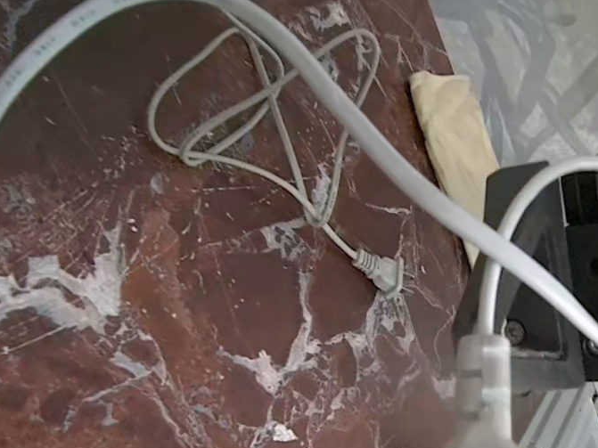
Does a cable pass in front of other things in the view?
Yes, a thick cable crosses in front of the surface and the things on it.

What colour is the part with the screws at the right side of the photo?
Black

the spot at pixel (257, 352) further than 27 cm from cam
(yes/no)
Yes.

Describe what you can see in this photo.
A thin, pale cord with a plug on its end lies loosely looped on a reddish-brown, marble-patterned surface with whitish veins. A thicker pale cable curves across the view in front of it. On the right are a black part with screws, a blurry pale connector and a cream-coloured object.

